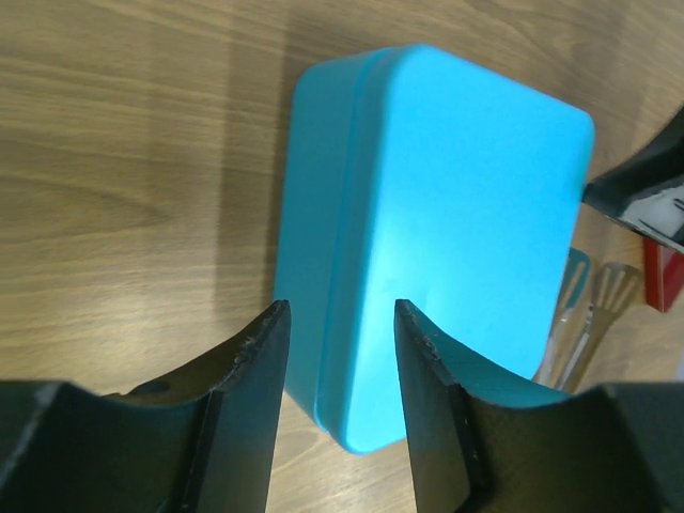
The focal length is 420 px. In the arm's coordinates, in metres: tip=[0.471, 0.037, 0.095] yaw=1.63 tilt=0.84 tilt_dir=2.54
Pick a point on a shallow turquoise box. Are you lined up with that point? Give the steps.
Shallow turquoise box: at (435, 173)
Going straight down, the gripper lands at: (248, 257)
Offset right in the picture ≈ 0.058 m
Offset up in the picture ≈ 0.044 m
Picture right, in the arm's axes = (cos(yaw), sin(yaw)) = (cos(1.63), sin(1.63)) = (-0.059, 0.998)
Picture up, in the arm's axes = (-sin(yaw), cos(yaw)) = (-0.998, -0.059)
Move = offset right × picture right + offset up × picture up = 0.058 × (-0.059, 0.998) + 0.044 × (-0.998, -0.059) = (-0.047, 0.055) m
New position = tip + move = (0.471, 0.037) + (-0.047, 0.055) = (0.424, 0.092) m
Length of the move = √((-0.047)² + 0.055²) = 0.072 m
Lined up (within 0.02 m)? 0.072 ≥ 0.02, so no
